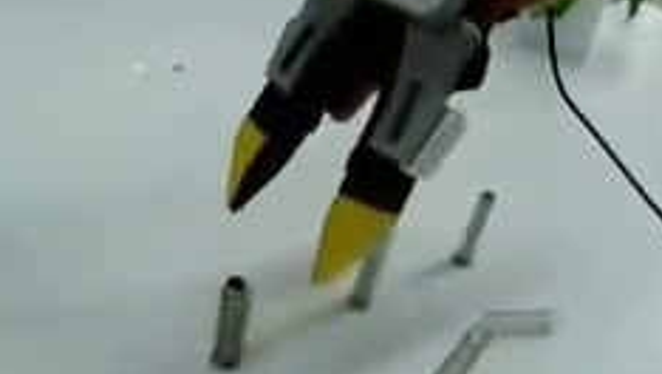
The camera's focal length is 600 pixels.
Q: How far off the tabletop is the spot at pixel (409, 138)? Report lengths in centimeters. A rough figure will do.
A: 15 centimetres.
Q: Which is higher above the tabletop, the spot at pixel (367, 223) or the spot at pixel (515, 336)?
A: The spot at pixel (367, 223).
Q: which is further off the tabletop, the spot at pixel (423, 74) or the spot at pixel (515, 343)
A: The spot at pixel (423, 74).
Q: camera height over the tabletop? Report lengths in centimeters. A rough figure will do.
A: 26 centimetres.
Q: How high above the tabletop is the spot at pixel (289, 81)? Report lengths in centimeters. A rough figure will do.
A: 14 centimetres.
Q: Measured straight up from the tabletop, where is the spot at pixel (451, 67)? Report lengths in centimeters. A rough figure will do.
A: 18 centimetres.
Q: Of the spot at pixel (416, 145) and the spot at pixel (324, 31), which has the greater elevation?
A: The spot at pixel (324, 31).
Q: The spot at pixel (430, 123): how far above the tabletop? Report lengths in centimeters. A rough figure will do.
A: 16 centimetres.
